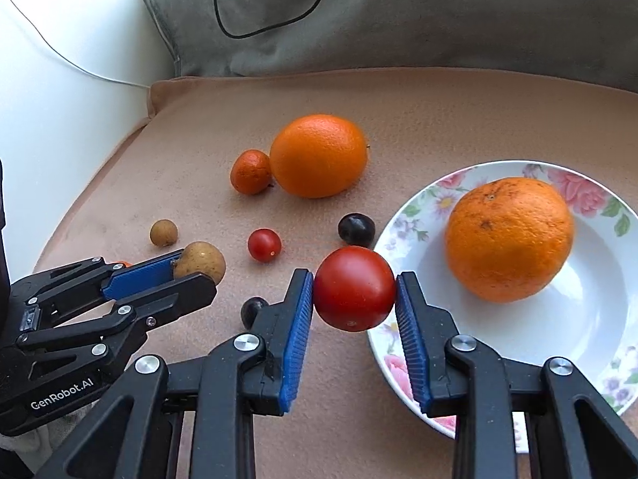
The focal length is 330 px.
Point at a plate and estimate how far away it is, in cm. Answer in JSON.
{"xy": [603, 313], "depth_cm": 14.0}
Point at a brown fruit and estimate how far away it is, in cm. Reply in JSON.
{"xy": [200, 255], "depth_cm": 15.7}
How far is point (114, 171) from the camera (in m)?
0.402
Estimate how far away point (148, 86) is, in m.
0.460
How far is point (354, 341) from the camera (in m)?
0.181
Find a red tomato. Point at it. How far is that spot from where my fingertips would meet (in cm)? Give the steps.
Where the fingertips would meet: at (353, 287), depth ≈ 12.9 cm
Red tomato: at (355, 284), depth ≈ 11.1 cm
Forward = object depth − fingertip depth = 11.1 − 12.9 = -1.8 cm
Right of the fingertips ≈ 0.1 cm
Down from the fingertips ≈ -0.6 cm
Straight-line distance = √(forward² + right² + down²) = √((-1.8)² + 0.1² + (-0.6)²) = 1.9 cm
